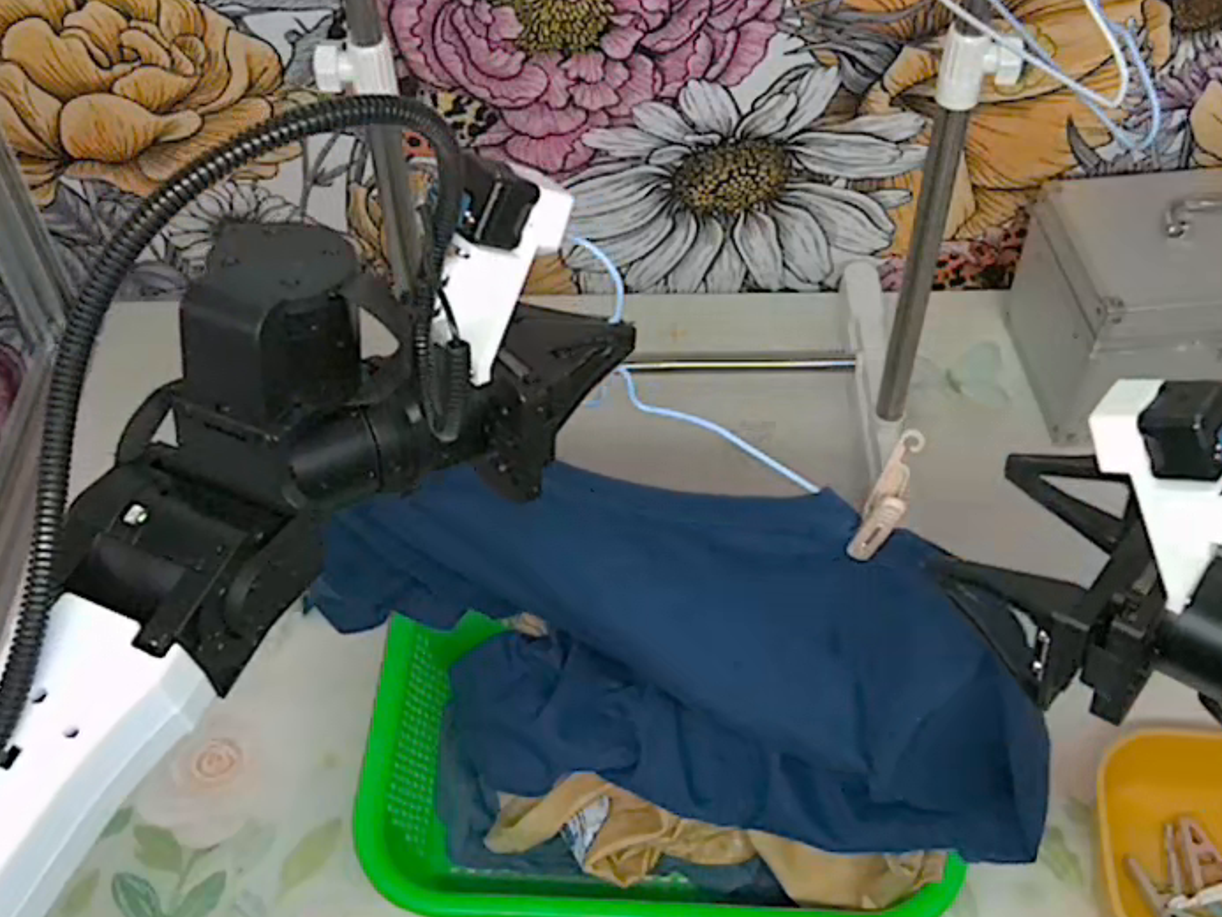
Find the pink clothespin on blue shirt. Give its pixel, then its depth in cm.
(1198, 857), 88.7 cm
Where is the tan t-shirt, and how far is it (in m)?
(618, 843), 0.804 m
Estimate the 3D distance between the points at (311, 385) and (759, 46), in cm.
66.0
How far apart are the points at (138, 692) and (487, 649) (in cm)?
43.1
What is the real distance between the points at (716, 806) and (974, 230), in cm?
63.9
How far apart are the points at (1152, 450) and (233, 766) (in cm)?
68.7
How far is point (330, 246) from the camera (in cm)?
52.4
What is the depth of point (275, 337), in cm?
49.4
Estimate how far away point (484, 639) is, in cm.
89.0
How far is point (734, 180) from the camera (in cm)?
117.6
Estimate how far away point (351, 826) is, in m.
0.821
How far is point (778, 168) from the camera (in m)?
1.160
